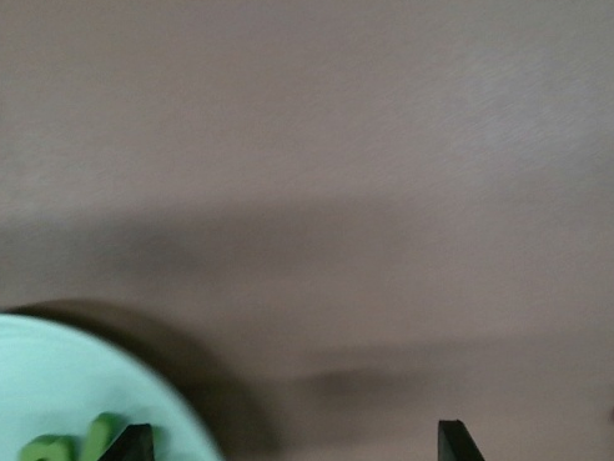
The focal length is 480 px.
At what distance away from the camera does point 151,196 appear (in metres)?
0.213

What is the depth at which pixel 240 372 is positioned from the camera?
0.712 ft

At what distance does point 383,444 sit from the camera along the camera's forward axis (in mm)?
214

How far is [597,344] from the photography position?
0.660ft

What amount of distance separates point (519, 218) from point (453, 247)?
3.0cm

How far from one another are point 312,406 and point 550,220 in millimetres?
132

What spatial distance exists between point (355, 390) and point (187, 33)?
16.8 centimetres

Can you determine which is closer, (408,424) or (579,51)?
(579,51)

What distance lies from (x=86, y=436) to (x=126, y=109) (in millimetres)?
145

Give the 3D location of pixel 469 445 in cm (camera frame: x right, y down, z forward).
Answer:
(4.4, 5.7, 12.4)

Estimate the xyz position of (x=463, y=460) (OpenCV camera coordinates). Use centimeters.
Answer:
(4.0, 5.8, 11.8)

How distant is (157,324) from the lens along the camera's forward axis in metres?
0.218

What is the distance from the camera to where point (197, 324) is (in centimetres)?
21.6

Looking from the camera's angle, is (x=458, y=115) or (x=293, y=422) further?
(x=293, y=422)

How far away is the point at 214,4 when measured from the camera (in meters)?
0.202

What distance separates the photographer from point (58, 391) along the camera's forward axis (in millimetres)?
221

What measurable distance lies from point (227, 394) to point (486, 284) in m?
0.125

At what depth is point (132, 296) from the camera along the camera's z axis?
218 mm

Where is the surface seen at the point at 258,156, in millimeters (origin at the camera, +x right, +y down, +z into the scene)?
(-20, -31, 206)

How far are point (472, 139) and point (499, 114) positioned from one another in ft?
0.048
